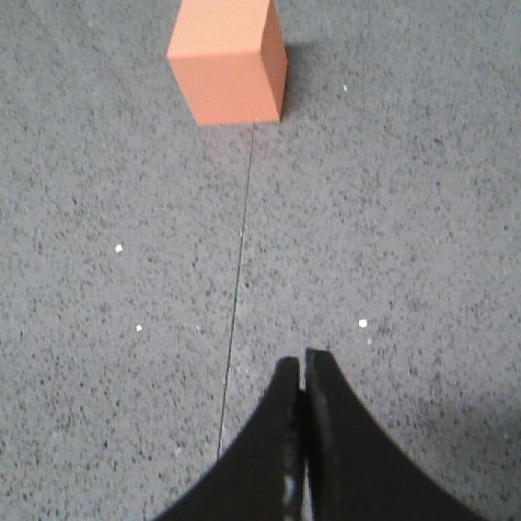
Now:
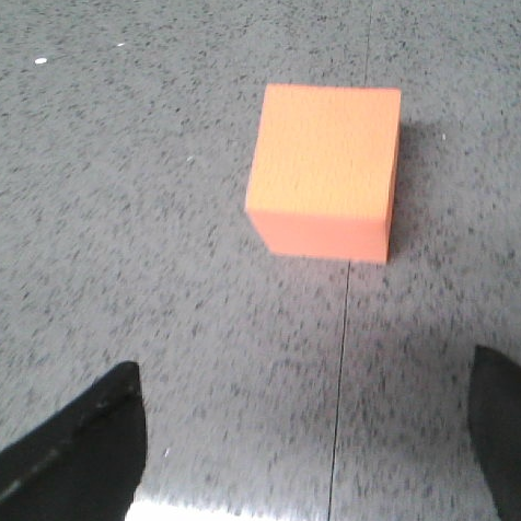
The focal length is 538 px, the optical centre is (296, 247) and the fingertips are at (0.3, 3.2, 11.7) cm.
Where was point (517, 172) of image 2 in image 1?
[369, 61]
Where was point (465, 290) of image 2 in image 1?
[335, 129]
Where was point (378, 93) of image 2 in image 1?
out of view
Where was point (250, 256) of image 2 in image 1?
[182, 129]
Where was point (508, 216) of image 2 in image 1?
[363, 85]
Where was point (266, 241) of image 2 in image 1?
[191, 109]
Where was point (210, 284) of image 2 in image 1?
[152, 148]
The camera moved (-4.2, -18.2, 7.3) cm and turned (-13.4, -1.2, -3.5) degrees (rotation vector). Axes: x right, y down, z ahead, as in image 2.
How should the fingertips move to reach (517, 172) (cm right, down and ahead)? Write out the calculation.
In image 1: (369, 61)
Lens distortion: small
With the camera's turn undone = (369, 61) rotated by (13.4, 1.2, 3.5) degrees = (407, -90)
Parallax in y = -90 - 172 = -262 px
Pixels from centre = -90 - 247 = -337 px
Depth = (focal length * move down - pixels from centre * move ahead) / parallax = (538 * (-18.2) - (-337) * 7.3) / (-262) = (-9791.6 - (-2460.1)) / (-262) = -7331.5 / (-262) = 28.0 cm
Right of the camera = (x - centre x) * depth / focal length = (517 - 296) * 28.0 / 538 = 11.5 cm
Down from the camera = (y - centre y) * depth / focal length = (172 - 247) * 28.0 / 538 = -3.9 cm
From the fingertips = (right, down, depth) - fingertips = (11.5, -3.9, 28.0) - (0.3, 3.2, 11.7) = (11.2, -7.1, 16.3) cm
Would the fingertips close on that exact spot? no
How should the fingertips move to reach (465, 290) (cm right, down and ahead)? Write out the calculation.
In image 1: (335, 129)
Lens distortion: small
With the camera's turn undone = (335, 129) rotated by (13.4, 1.2, 3.5) degrees = (362, -10)
Parallax in y = -10 - 290 = -300 px
Pixels from centre = -10 - 247 = -257 px
Depth = (focal length * move down - pixels from centre * move ahead) / parallax = (538 * (-18.2) - (-257) * 7.3) / (-300) = (-9791.6 - (-1876.1)) / (-300) = -7915.5 / (-300) = 26.4 cm
Right of the camera = (x - centre x) * depth / focal length = (465 - 296) * 26.4 / 538 = 8.3 cm
Down from the camera = (y - centre y) * depth / focal length = (290 - 247) * 26.4 / 538 = 2.1 cm
From the fingertips = (right, down, depth) - fingertips = (8.3, 2.1, 26.4) - (0.3, 3.2, 11.7) = (8.0, -1.1, 14.7) cm
Would the fingertips close on that exact spot? no
